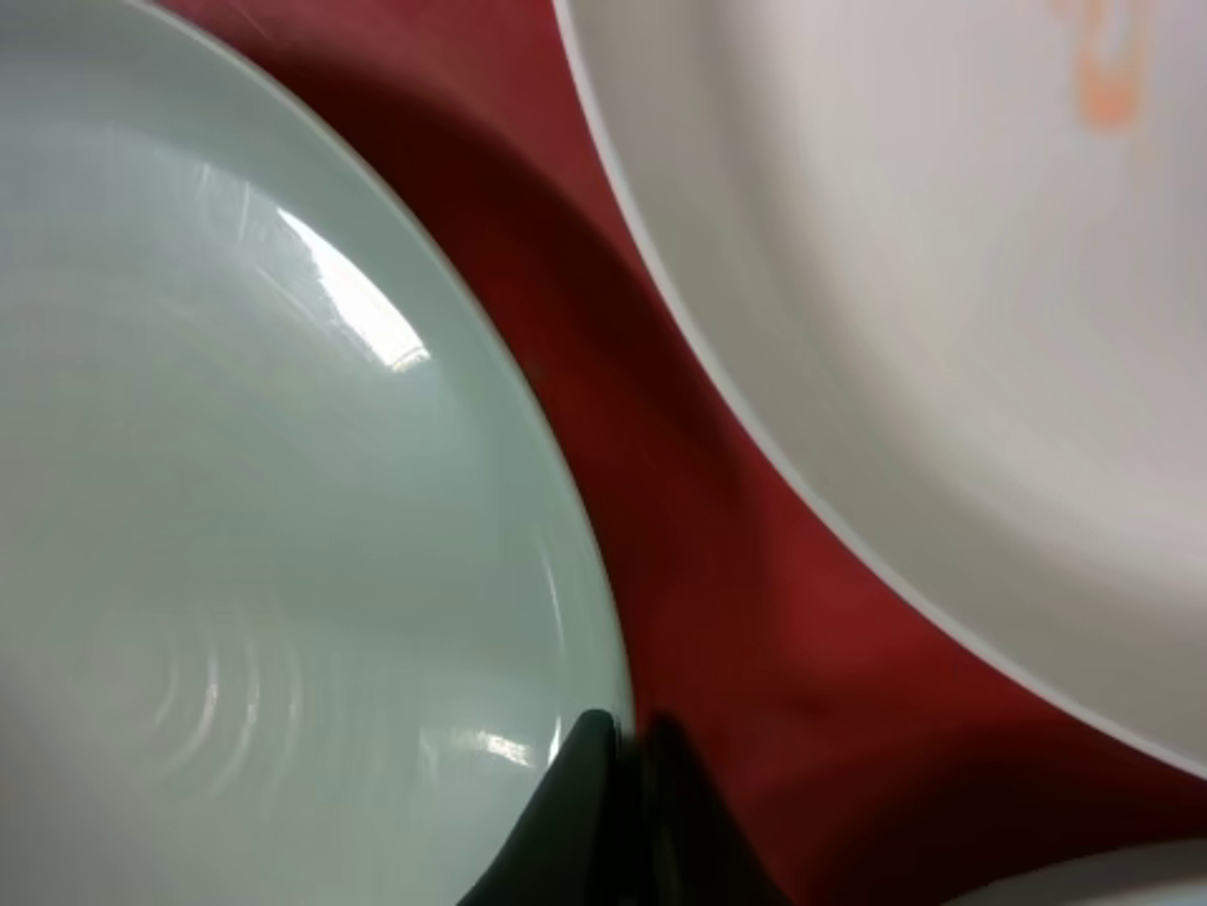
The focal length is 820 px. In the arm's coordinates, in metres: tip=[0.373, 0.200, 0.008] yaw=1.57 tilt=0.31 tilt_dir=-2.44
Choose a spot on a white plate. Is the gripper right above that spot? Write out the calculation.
White plate: at (1047, 262)
Going straight down, the gripper lands at: (649, 694)
Offset right in the picture ≈ 0.043 m
Offset up in the picture ≈ 0.056 m
Picture right, in the arm's axes = (cos(yaw), sin(yaw)) = (cos(1.57), sin(1.57)) = (0.001, 1.000)
Picture up, in the arm's axes = (-sin(yaw), cos(yaw)) = (-1.000, 0.001)
Move = offset right * picture right + offset up * picture up = 0.043 * (0.001, 1.000) + 0.056 * (-1.000, 0.001) = (-0.056, 0.043) m
New position = tip + move = (0.373, 0.200) + (-0.056, 0.043) = (0.317, 0.243) m
Distance to move = sqrt((-0.056)^2 + 0.043^2) = 0.071 m
Lined up (within 0.02 m)? 0.071 >= 0.02, so no
